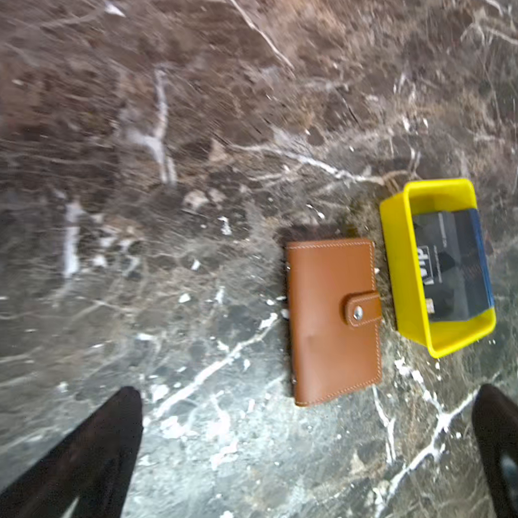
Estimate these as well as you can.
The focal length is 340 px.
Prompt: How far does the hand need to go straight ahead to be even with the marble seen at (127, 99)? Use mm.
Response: Only counting the approach direction, the marble seen at (127, 99) is forward of the fingertip plane by 159mm.

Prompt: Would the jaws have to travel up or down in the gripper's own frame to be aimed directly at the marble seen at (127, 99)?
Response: For pointing at the marble seen at (127, 99), the required vertical shift in the tool frame is up.

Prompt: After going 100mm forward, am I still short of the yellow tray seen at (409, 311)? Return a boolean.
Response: true

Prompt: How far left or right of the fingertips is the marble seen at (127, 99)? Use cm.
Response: The lateral offset of the marble seen at (127, 99) from the gripper fingertips is 10.8cm to the left.

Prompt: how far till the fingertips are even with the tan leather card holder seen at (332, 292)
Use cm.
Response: Depth-wise, along the approach, the tan leather card holder seen at (332, 292) lies in front of the fingers by 13.7cm.

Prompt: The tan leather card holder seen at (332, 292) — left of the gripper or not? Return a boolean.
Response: false

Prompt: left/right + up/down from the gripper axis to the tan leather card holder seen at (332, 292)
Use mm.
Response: To center the tan leather card holder seen at (332, 292) on the tool axis, the gripper moves 23mm to the right and 76mm down.

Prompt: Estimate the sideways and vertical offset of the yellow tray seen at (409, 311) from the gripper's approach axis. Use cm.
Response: The sideways and vertical offset from the gripper's axis to the yellow tray seen at (409, 311) is 9.1cm to the right and 11.0cm down.

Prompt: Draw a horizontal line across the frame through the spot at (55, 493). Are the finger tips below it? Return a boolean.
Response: False.

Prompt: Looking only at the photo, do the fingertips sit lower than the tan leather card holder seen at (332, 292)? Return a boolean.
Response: True.

